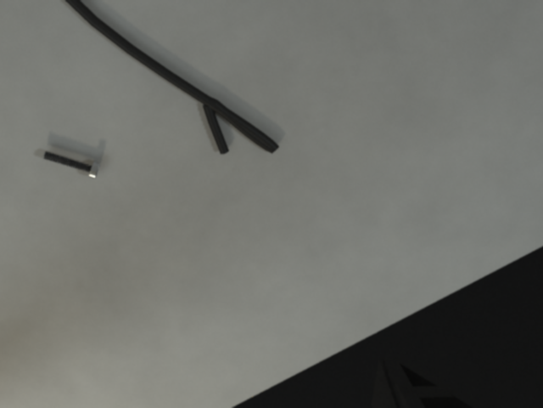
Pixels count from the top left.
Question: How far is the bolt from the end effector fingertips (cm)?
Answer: 32.0

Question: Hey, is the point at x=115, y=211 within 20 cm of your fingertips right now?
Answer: No.

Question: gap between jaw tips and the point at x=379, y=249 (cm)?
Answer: 36.0

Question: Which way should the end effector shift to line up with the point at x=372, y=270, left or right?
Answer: right

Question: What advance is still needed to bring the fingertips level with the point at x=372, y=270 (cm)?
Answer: 29.9

